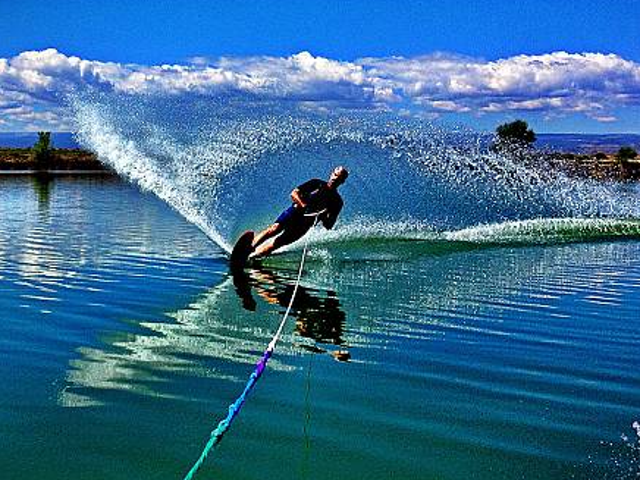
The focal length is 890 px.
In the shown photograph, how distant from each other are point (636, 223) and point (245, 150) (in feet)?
31.0

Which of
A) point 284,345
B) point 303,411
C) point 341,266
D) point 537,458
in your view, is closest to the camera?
point 537,458

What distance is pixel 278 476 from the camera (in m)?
4.91

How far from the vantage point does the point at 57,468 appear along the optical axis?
5029 mm

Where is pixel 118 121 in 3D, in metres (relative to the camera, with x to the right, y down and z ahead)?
(-4.12, -2.43, 18.39)

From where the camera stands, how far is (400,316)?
31.6 ft

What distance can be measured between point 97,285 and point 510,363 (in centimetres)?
622

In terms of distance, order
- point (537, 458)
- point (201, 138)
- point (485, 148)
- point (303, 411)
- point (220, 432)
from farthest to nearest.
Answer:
1. point (485, 148)
2. point (201, 138)
3. point (303, 411)
4. point (537, 458)
5. point (220, 432)

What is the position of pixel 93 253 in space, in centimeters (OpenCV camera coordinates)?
(-389, 23, 1544)

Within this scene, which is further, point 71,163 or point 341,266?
point 71,163

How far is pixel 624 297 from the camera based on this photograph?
1105cm

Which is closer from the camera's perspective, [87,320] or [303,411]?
[303,411]

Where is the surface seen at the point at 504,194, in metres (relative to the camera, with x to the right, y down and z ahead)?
(4.87, -1.20, 23.24)

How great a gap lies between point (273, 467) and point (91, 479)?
99 centimetres

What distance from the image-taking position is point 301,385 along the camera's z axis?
6.73m

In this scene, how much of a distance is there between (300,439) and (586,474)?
1726 mm

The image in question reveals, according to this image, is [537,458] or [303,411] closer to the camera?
[537,458]

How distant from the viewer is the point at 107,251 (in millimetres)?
15623

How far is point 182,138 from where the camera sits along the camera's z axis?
58.2 ft

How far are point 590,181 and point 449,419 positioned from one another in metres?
22.9

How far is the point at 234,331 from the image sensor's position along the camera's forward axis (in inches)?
351

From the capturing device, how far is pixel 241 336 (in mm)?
8608

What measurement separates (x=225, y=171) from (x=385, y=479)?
12529mm
